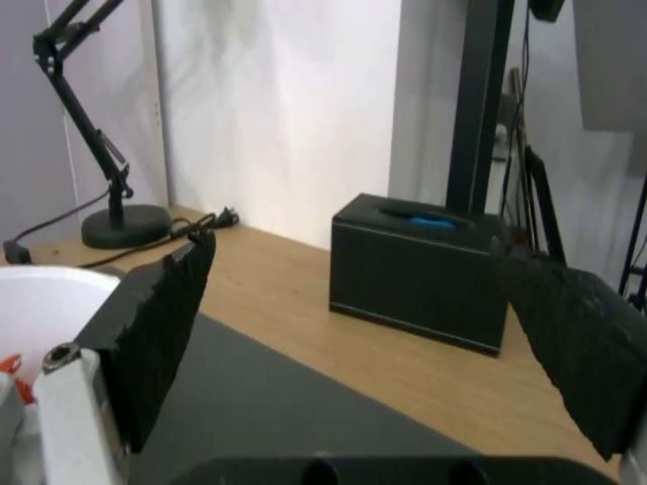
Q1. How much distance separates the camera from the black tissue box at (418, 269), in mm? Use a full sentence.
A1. The distance from the camera to the black tissue box at (418, 269) is 371 mm.

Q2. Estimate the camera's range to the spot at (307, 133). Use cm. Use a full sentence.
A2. Measured from the camera, the spot at (307, 133) is 57.3 cm away.

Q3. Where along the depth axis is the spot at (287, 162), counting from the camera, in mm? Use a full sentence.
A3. The distance between the lens and the spot at (287, 162) is 604 mm.

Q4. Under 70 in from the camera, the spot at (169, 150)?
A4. Yes.

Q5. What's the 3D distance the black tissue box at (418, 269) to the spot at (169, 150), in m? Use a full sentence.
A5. distance from the black tissue box at (418, 269) to the spot at (169, 150) is roughly 0.636 m

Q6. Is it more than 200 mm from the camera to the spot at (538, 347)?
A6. No.

